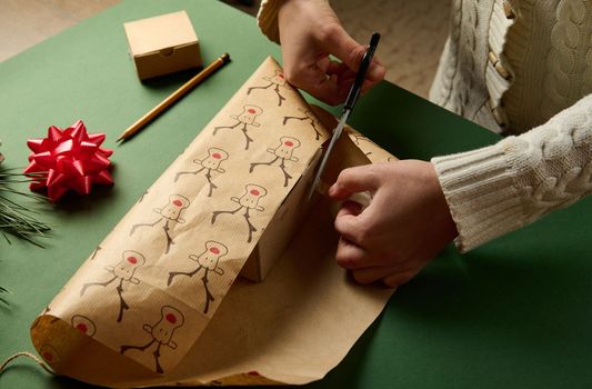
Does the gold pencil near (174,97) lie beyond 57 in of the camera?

no

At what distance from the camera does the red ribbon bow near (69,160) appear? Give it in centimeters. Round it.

78 cm

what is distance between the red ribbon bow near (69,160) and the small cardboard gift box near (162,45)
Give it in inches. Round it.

8 in

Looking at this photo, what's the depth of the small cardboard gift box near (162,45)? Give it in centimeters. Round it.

88 cm

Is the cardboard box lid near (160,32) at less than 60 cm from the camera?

no

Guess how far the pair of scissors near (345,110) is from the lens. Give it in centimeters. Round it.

80 cm

